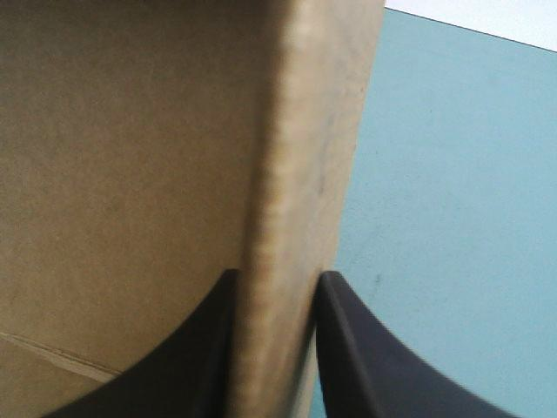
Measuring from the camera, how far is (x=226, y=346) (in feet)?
0.281

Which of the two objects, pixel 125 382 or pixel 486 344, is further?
pixel 486 344

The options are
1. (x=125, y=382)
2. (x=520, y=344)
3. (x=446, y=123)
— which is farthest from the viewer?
(x=446, y=123)

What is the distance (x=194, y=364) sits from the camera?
7.4cm

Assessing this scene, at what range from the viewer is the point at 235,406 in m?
0.086

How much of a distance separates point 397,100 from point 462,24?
0.143 metres

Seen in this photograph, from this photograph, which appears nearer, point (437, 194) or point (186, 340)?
point (186, 340)

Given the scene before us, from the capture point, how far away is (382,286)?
0.438 meters

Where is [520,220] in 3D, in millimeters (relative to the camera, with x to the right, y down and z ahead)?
(258, 34, 463)

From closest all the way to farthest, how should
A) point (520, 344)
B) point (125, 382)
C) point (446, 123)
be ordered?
point (125, 382), point (520, 344), point (446, 123)

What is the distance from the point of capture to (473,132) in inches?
19.82

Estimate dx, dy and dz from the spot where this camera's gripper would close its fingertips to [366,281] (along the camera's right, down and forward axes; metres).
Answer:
(0.090, 0.063, 0.317)

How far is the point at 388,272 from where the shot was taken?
1.455ft

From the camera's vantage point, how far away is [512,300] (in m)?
0.432

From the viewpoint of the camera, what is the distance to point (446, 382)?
7.1cm

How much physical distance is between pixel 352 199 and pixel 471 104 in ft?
0.630

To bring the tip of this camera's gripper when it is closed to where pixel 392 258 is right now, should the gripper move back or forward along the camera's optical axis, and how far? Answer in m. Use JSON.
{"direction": "forward", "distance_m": 0.327}

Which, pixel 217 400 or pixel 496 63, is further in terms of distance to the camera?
pixel 496 63

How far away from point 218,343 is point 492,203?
460 millimetres

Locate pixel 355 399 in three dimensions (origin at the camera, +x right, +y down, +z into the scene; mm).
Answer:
(13, 35, 72)

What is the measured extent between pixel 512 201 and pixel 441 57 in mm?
199

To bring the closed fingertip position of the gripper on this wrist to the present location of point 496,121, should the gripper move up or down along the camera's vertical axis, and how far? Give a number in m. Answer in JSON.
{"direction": "up", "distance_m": 0.111}

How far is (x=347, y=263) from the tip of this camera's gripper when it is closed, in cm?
33.6

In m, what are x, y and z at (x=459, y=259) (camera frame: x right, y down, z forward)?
(0.189, 0.073, 0.448)

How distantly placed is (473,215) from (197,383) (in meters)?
0.456

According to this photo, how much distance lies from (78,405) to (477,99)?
54.9 cm

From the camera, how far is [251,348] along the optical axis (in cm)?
8.1
